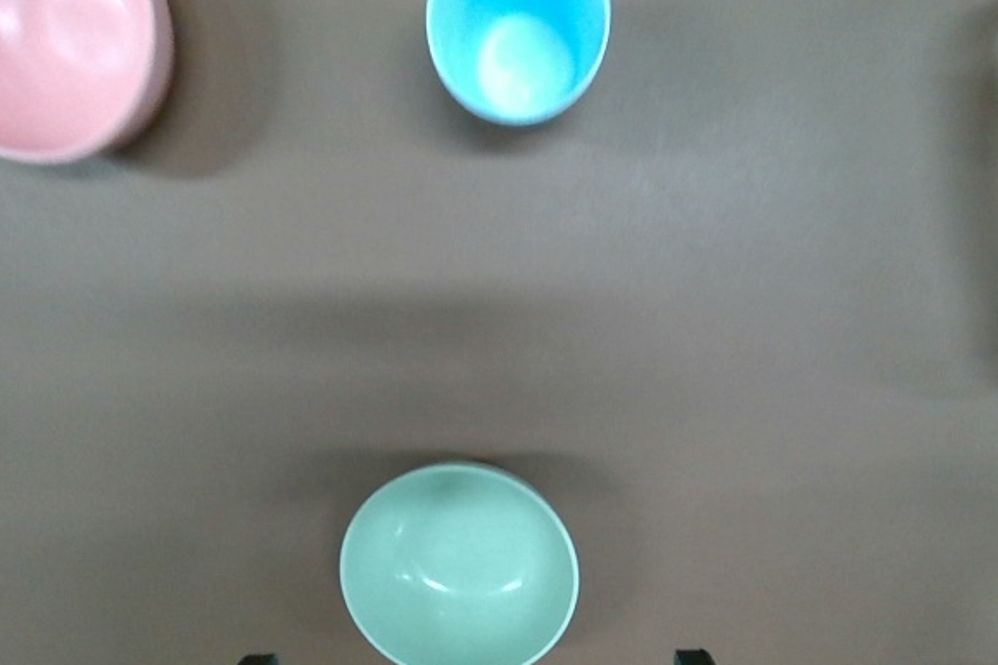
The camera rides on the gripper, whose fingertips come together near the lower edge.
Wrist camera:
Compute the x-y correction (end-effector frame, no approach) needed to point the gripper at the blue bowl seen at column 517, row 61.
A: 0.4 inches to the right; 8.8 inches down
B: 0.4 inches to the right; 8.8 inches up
B
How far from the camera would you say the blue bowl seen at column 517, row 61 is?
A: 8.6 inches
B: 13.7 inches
B
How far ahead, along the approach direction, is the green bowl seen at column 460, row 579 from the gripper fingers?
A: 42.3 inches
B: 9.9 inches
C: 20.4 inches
B
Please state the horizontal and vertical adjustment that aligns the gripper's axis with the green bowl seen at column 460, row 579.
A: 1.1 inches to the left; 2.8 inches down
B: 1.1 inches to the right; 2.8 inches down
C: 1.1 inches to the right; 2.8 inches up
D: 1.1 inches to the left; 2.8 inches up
A
